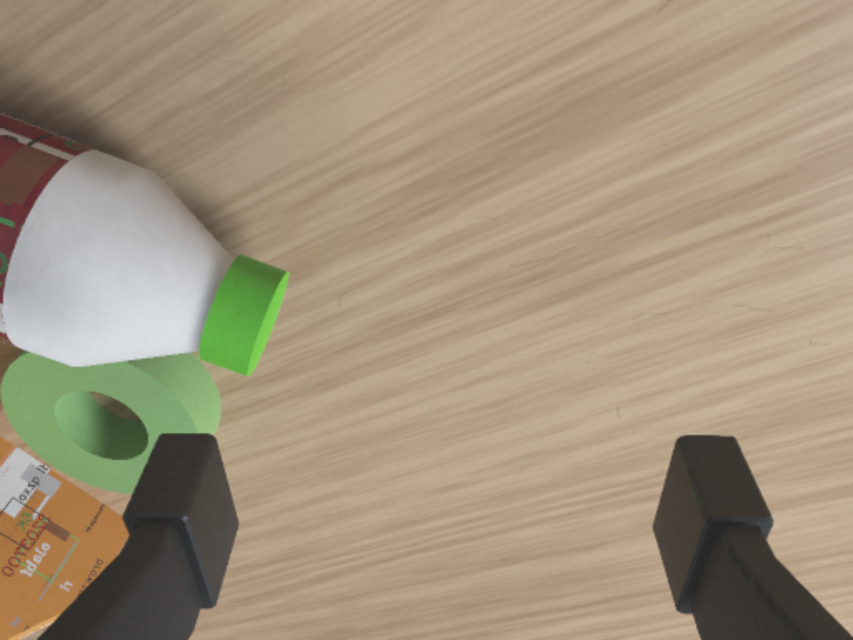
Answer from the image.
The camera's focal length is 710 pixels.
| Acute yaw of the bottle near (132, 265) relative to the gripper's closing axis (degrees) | 21° |
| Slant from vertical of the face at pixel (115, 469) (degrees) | 89° |
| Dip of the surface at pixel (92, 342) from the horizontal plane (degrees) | 30° |
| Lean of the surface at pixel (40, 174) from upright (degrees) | 17° |
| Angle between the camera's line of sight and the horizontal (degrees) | 53° |
